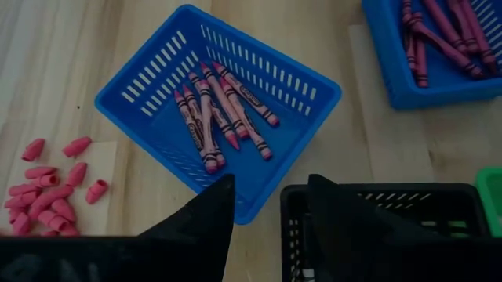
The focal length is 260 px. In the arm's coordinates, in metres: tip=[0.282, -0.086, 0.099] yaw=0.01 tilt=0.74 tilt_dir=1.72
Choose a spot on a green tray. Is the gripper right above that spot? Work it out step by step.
Green tray: at (489, 179)
Going straight down, the gripper lands at: (279, 204)
Error right in the image ~ 0.121 m
Error up in the image ~ 0.011 m
Image right, in the arm's axes = (cos(yaw), sin(yaw)) = (cos(0.01), sin(0.01)) = (1.000, 0.010)
Image up, in the arm's axes = (-sin(yaw), cos(yaw)) = (-0.010, 1.000)
Move = error right * image right + error up * image up = 0.121 * (1.000, 0.010) + 0.011 * (-0.010, 1.000) = (0.121, 0.012) m
Target = tip + move = (0.282, -0.086) + (0.121, 0.012) = (0.403, -0.074) m
Length of the move = sqrt(0.121**2 + 0.012**2) = 0.122 m
Lined up (within 0.02 m)? 0.122 >= 0.02, so no
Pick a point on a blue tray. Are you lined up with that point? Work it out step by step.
Blue tray: at (194, 39)
Going straight down, the gripper lands at: (279, 204)
Error right in the image ~ -0.071 m
Error up in the image ~ 0.150 m
Image right, in the arm's axes = (cos(yaw), sin(yaw)) = (cos(0.01), sin(0.01)) = (1.000, 0.010)
Image up, in the arm's axes = (-sin(yaw), cos(yaw)) = (-0.010, 1.000)
Move = error right * image right + error up * image up = -0.071 * (1.000, 0.010) + 0.150 * (-0.010, 1.000) = (-0.072, 0.149) m
Target = tip + move = (0.282, -0.086) + (-0.072, 0.149) = (0.210, 0.063) m
Length of the move = sqrt((-0.072)**2 + 0.149**2) = 0.165 m
Lined up (within 0.02 m)? 0.165 >= 0.02, so no
